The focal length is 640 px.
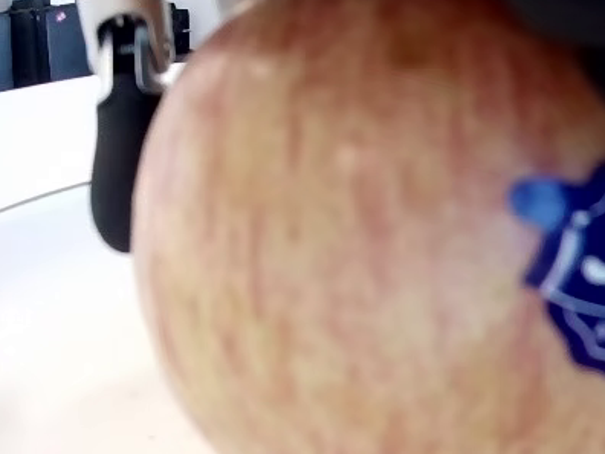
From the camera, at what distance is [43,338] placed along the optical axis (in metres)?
0.124

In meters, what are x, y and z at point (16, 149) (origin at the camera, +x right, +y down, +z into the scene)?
(-0.175, -0.048, 0.355)

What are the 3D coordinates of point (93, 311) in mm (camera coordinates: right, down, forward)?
(-47, 18, 136)

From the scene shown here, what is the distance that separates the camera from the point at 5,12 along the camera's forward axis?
2919 millimetres

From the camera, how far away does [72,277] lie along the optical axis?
13.8cm

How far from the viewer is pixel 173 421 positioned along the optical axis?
11.2cm

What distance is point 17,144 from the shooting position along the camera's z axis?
1.196 feet

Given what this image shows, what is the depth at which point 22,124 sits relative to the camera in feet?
1.377

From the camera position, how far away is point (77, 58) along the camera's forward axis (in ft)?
9.480

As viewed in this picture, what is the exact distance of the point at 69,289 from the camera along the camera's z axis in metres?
0.136

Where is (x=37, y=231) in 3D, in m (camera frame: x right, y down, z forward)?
(-0.061, 0.001, 0.138)

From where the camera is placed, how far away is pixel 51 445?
0.332ft
